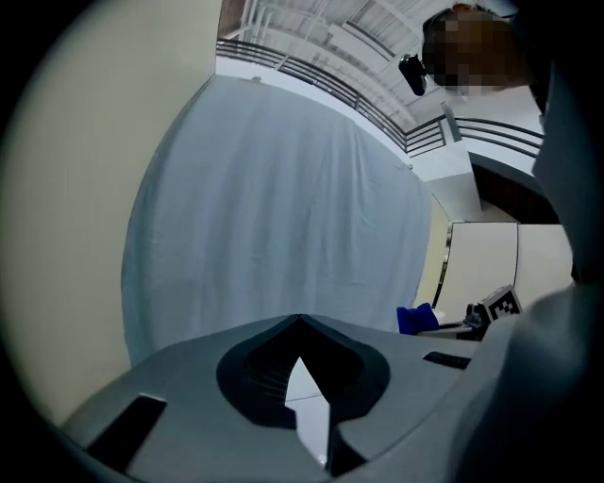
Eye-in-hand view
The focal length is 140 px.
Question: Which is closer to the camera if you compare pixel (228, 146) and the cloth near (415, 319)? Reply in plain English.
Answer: The cloth near (415, 319) is closest.

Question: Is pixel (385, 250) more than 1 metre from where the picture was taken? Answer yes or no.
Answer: no

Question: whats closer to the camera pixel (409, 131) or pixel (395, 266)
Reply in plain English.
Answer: The nearer one is pixel (395, 266).

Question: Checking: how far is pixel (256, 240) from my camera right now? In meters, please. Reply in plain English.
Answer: It's 0.540 metres away.

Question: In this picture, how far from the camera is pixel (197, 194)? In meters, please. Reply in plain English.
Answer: It's roughly 0.464 metres from the lens.

